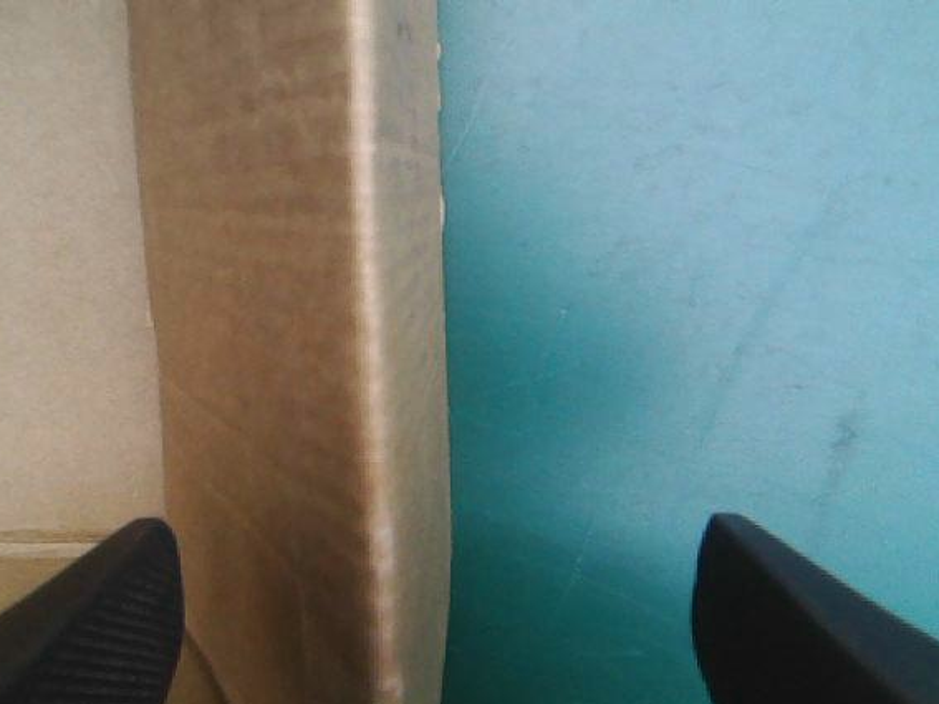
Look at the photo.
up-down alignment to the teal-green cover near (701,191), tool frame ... 43 millimeters up.
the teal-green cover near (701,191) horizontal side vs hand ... Right.
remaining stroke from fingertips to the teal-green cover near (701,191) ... 84 millimeters.
